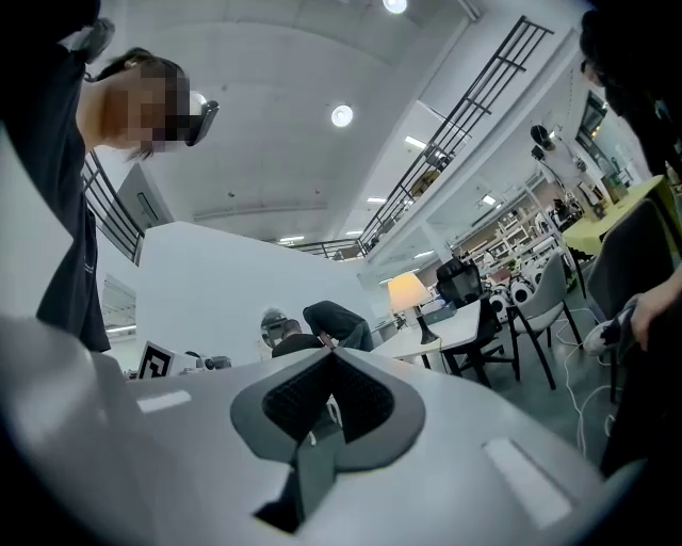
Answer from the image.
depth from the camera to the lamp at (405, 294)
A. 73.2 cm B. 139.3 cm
A
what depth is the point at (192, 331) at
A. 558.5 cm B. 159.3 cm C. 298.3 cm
B
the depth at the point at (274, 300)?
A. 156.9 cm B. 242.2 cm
B
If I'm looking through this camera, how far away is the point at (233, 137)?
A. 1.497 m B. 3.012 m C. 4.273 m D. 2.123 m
B
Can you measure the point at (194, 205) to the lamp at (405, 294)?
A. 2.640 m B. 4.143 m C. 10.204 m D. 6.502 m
D
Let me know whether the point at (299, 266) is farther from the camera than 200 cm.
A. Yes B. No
A
